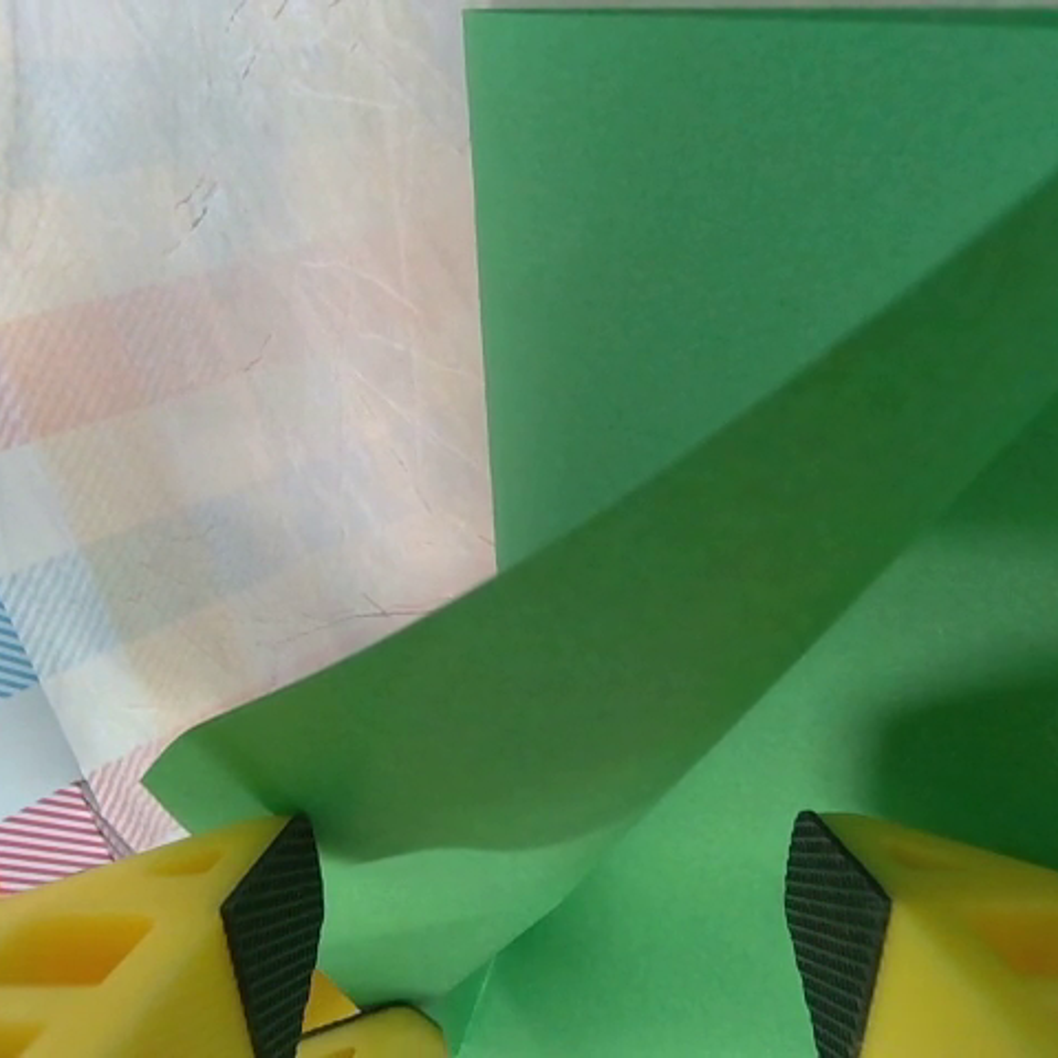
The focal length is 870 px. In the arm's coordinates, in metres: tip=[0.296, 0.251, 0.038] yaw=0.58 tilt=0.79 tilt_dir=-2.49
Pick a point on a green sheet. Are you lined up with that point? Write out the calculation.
Green sheet: pixel (801, 258)
Going straight down, the gripper lands at: (604, 815)
Error right in the image: about 0.004 m
Error up in the image: about 0.059 m
Image right, in the arm's axes = (cos(yaw), sin(yaw)) = (cos(0.58), sin(0.58)) = (0.836, 0.548)
Image up, in the arm's axes = (-sin(yaw), cos(yaw)) = (-0.548, 0.836)
Move = error right * image right + error up * image up = 0.004 * (0.836, 0.548) + 0.059 * (-0.548, 0.836) = (-0.029, 0.052) m
Target = tip + move = (0.296, 0.251) + (-0.029, 0.052) = (0.267, 0.303) m
Distance to move = sqrt((-0.029)^2 + 0.052^2) = 0.060 m
Lined up (within 0.02 m)? 0.060 >= 0.02, so no
